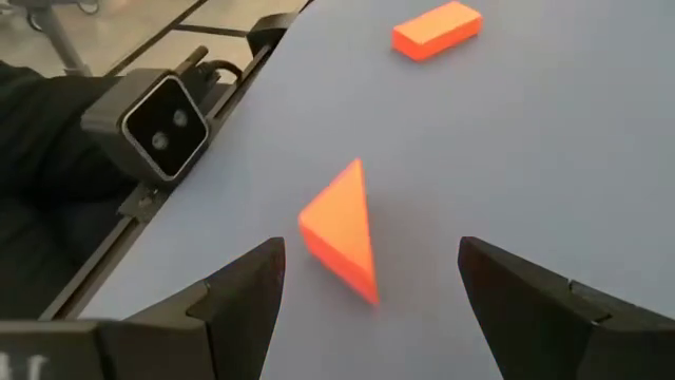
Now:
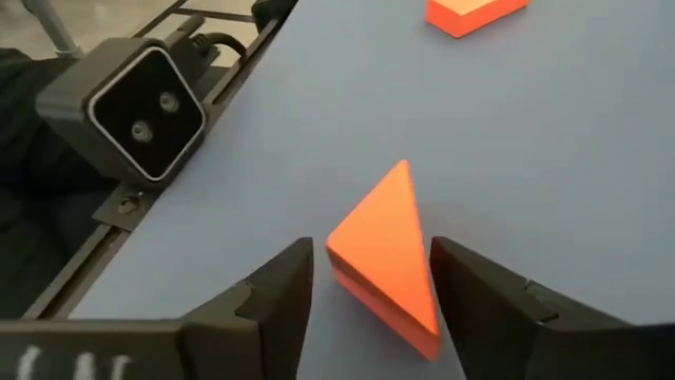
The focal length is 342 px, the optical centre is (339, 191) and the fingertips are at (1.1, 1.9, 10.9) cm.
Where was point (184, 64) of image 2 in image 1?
[192, 87]
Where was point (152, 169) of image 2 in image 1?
[166, 171]
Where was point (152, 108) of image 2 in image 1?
[167, 123]
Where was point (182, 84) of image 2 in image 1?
[191, 104]
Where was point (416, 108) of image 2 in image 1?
[379, 118]
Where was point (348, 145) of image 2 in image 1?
[322, 148]
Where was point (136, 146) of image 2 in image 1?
[155, 152]
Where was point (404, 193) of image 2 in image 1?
[357, 184]
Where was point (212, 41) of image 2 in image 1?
[214, 67]
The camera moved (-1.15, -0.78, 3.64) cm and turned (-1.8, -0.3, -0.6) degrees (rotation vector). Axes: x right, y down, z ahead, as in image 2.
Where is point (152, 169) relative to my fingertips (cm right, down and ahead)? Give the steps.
In image 1: (166, 171)
Lens distortion: small
Without the rotation = (166, 171) rotated by (1.8, 0.3, 0.6) degrees = (168, 158)
Shift in x = 168 - 152 = 16 px
Pixels from centre = 168 - 339 = -171 px
Depth = (focal length * move right - pixels from centre * move ahead) / shift = (342 * (-1.15) - (-171) * 3.64) / 16 = (-393.3 - (-622.44)) / 16 = 229.14 / 16 = 14.3 cm
Right of the camera = (x - centre x) * depth / focal length = (152 - 339) * 14.3 / 342 = -7.8 cm
Down from the camera = (y - centre y) * depth / focal length = (169 - 191) * 14.3 / 342 = -0.9 cm
Offset = (right, down, depth) - fingertips = (-7.8, -0.9, 14.3) - (1.1, 1.9, 10.9) = (-8.9, -2.8, 3.4) cm
Would closing now pinch that exact spot? no
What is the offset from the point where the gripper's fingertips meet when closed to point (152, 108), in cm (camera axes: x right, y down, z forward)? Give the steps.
In image 1: (167, 123)
Lens distortion: small
Without the rotation = (167, 123) rotated by (1.8, 0.3, 0.6) degrees = (169, 110)
Shift in x = 169 - 152 = 17 px
Pixels from centre = 169 - 339 = -170 px
Depth = (focal length * move right - pixels from centre * move ahead) / shift = (342 * (-1.15) - (-170) * 3.64) / 17 = (-393.3 - (-618.8)) / 17 = 225.5 / 17 = 13.3 cm
Right of the camera = (x - centre x) * depth / focal length = (152 - 339) * 13.3 / 342 = -7.3 cm
Down from the camera = (y - centre y) * depth / focal length = (108 - 191) * 13.3 / 342 = -3.2 cm
Offset = (right, down, depth) - fingertips = (-7.3, -3.2, 13.3) - (1.1, 1.9, 10.9) = (-8.4, -5.1, 2.4) cm
Would closing now pinch that exact spot? no
